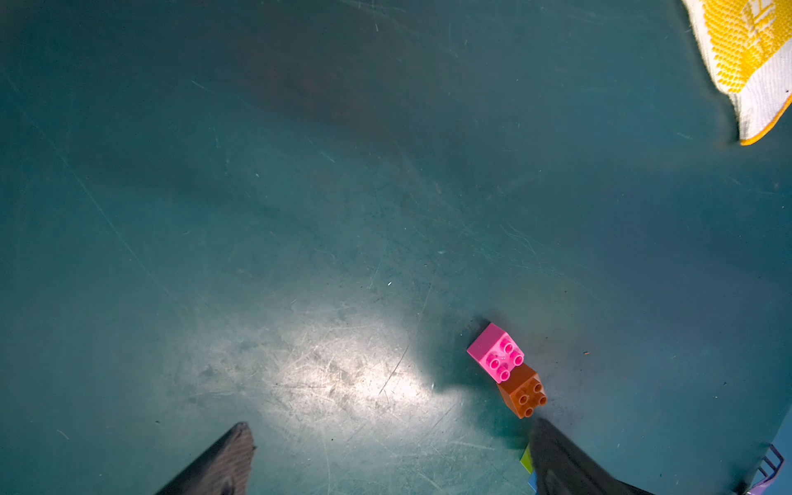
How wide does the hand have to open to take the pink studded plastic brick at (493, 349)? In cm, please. 3.7 cm
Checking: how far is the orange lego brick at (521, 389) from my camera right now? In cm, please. 23.5 cm
